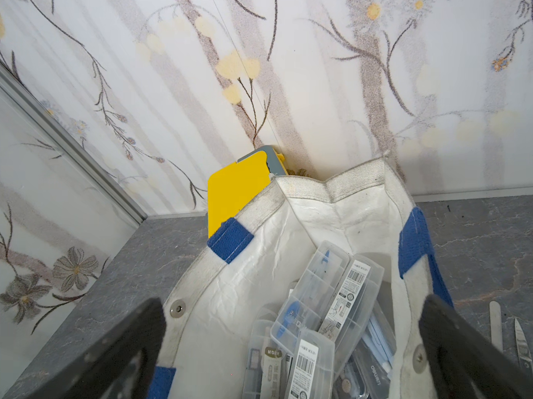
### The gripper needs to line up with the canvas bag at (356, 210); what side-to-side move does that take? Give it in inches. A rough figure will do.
3 right

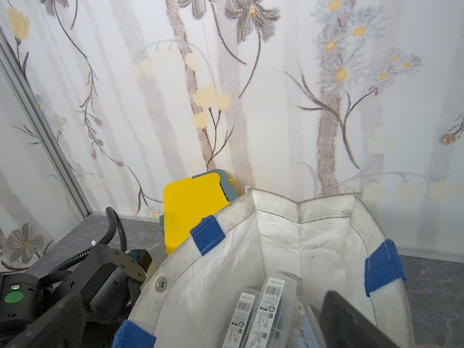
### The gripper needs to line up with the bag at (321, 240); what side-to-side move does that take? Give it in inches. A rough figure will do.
6 right

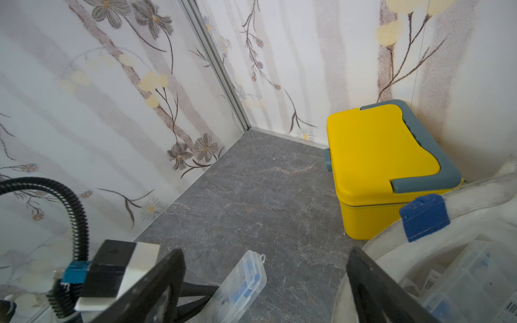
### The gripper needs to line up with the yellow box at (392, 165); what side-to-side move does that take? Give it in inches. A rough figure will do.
8 right

